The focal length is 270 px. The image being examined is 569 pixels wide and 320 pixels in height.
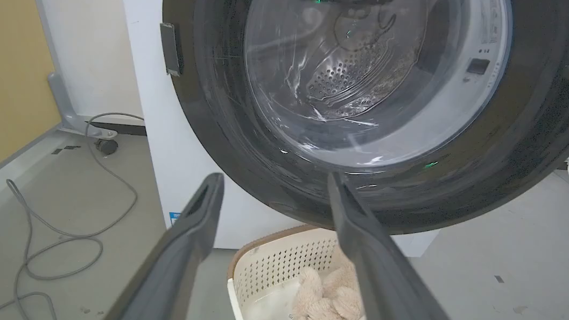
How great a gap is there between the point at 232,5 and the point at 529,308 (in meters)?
0.899

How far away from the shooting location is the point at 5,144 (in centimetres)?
71.1

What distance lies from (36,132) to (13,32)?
299 mm

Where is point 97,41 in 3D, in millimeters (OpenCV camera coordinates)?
(-616, -390, 846)

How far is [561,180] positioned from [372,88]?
1247 millimetres

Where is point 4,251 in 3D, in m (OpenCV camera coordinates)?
(-0.661, 0.216, 0.576)

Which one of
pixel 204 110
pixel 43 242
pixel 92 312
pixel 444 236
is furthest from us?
pixel 444 236

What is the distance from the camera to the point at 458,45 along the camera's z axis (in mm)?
386

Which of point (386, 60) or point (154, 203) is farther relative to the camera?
point (154, 203)

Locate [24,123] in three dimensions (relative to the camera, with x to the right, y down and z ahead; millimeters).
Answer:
(-793, -112, 765)

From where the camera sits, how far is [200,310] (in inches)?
20.71

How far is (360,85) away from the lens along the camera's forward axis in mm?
443

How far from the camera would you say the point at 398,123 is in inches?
18.03

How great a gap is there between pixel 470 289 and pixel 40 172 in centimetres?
129.1

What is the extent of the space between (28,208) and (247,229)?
2.029ft

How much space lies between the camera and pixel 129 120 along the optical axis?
39.66 inches

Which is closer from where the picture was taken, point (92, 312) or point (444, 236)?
point (92, 312)

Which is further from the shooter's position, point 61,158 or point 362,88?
point 61,158

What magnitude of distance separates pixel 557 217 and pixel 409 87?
0.932m

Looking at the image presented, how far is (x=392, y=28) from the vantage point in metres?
0.392

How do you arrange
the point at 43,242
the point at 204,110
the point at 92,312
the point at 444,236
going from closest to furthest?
the point at 204,110
the point at 92,312
the point at 43,242
the point at 444,236

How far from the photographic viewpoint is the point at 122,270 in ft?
1.894

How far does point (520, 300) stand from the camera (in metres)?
0.613
